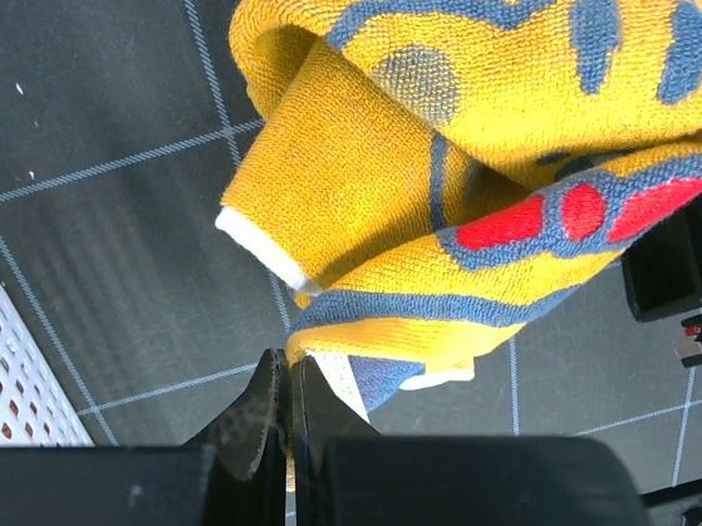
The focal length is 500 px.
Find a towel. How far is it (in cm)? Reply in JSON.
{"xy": [457, 157], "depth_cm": 13.7}
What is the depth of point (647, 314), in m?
0.172
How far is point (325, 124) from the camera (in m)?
0.134
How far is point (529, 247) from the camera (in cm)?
12.5
